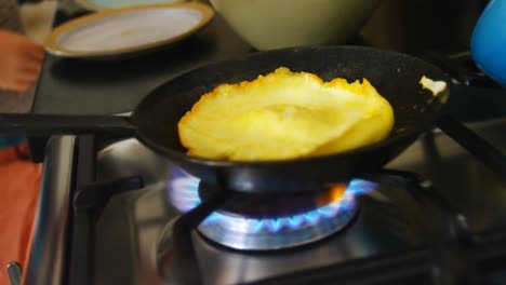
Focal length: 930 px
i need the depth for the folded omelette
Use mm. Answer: 726
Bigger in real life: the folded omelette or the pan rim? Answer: pan rim
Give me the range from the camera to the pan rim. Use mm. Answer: 649
